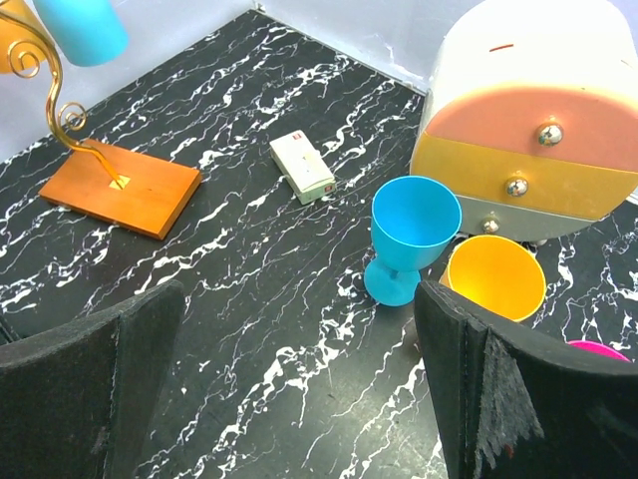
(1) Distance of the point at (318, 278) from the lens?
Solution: Looks like 520 mm.
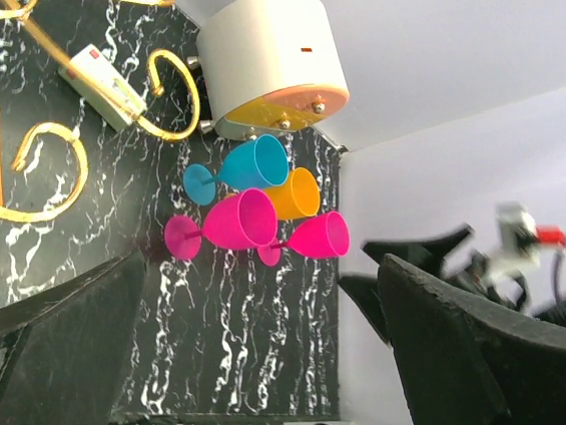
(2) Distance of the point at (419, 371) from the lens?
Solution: Looks like 111 mm.
